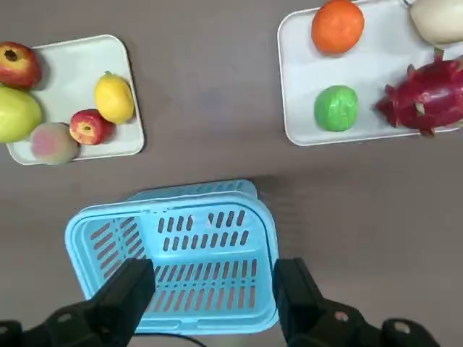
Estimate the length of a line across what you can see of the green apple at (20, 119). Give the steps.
Actual size ≈ 9.0 cm
Edges: (20, 91), (20, 139)
Size in pixels = 139 - 91 = 48 px
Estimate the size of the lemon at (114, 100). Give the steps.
Actual size ≈ 8.9 cm
Edges: (106, 72), (121, 123)
Size in pixels = √((121 - 106)² + (123 - 72)²) = 53 px
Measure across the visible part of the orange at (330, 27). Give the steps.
Actual size ≈ 7.1 cm
Edges: (312, 27), (363, 27)
Size in pixels = 363 - 312 = 51 px
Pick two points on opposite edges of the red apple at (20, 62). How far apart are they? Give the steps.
Actual size ≈ 7.2 cm
Edges: (20, 44), (20, 87)
Size in pixels = 87 - 44 = 43 px
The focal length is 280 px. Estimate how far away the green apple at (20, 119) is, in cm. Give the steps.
Distance = focal length · actual size / size in pixels = 280 · 9.0 / 48 = 52.5 cm
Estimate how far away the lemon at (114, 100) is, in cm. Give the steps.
Distance = focal length · actual size / size in pixels = 280 · 8.9 / 53 = 47.0 cm
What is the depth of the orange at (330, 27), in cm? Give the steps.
Distance = focal length · actual size / size in pixels = 280 · 7.1 / 51 = 39.0 cm
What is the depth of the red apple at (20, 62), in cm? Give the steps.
Distance = focal length · actual size / size in pixels = 280 · 7.2 / 43 = 46.9 cm
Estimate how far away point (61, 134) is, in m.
0.528
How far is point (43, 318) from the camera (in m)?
0.730
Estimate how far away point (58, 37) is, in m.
0.512
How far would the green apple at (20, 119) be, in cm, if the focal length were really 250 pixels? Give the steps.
Distance = focal length · actual size / size in pixels = 250 · 9.0 / 48 = 46.9 cm
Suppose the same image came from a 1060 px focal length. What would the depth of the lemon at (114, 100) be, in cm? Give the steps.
Distance = focal length · actual size / size in pixels = 1060 · 8.9 / 53 = 178.0 cm
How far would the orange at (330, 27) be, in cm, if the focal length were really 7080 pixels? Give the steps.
Distance = focal length · actual size / size in pixels = 7080 · 7.1 / 51 = 985.6 cm
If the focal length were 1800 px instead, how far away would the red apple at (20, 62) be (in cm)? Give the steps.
Distance = focal length · actual size / size in pixels = 1800 · 7.2 / 43 = 301.4 cm
